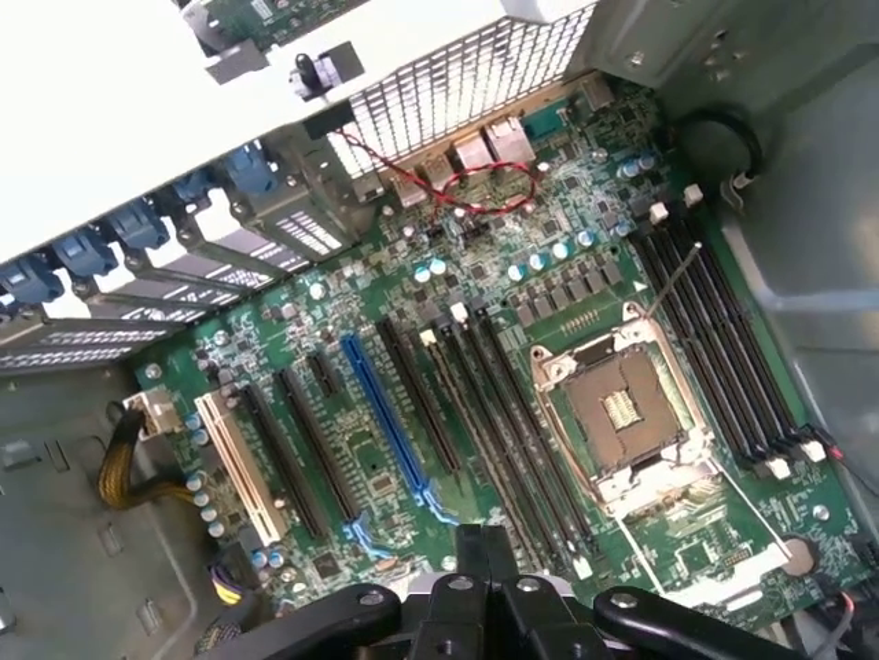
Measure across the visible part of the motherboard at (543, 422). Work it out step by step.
True size ≈ 30.5 cm
Opposite edges: (252, 568), (758, 315)
Apparent size = √((758 − 252)² + (568 − 315)²) = 566 px
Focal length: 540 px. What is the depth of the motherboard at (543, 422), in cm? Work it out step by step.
Depth = focal length × true size ÷ apparent size = 540 × 30.5 ÷ 566 = 29.1 cm
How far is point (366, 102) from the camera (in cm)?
18.8
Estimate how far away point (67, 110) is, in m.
0.31
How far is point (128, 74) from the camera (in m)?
0.31
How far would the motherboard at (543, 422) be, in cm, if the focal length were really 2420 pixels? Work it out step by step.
Depth = focal length × true size ÷ apparent size = 2420 × 30.5 ÷ 566 = 130.4 cm
